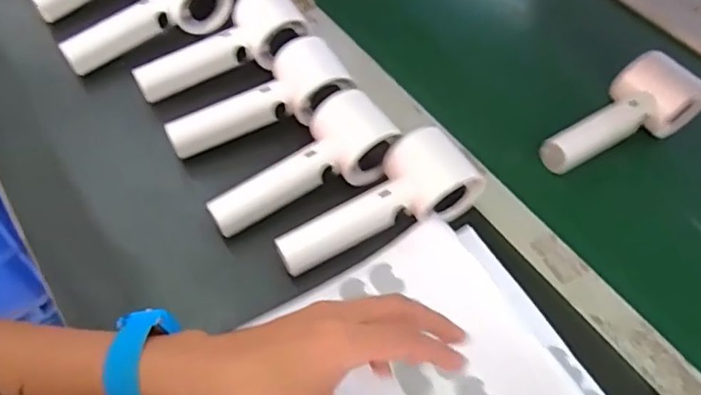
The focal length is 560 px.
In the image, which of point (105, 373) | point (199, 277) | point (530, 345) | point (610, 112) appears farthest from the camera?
point (610, 112)

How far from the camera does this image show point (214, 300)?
0.434m

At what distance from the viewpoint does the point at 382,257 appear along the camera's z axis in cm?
42.5

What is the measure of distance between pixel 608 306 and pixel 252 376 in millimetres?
276

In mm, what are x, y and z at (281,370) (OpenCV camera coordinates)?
(-35, 87, 288)

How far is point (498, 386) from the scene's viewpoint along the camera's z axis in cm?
38.3

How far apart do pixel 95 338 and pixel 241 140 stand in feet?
0.703

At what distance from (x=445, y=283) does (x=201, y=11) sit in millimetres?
337

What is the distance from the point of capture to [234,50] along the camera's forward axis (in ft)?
1.602

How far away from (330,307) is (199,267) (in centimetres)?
17.0

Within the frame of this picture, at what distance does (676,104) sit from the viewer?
508 millimetres

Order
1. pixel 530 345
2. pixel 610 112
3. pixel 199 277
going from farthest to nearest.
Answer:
pixel 610 112 > pixel 199 277 > pixel 530 345

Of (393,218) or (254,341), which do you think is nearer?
(254,341)

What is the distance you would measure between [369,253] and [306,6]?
0.289m

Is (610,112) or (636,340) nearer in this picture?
(636,340)

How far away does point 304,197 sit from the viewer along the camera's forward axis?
1.444 ft

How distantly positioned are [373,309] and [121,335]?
0.141m

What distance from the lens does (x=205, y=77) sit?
49.5 cm

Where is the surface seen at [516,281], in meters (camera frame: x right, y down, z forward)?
(0.124, 0.062, 0.437)

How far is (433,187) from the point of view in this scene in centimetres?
41.0

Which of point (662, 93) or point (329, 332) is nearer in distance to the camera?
point (329, 332)

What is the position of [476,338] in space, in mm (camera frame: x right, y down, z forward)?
(86, 97, 401)

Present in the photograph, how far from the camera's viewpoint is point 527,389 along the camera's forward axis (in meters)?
0.381
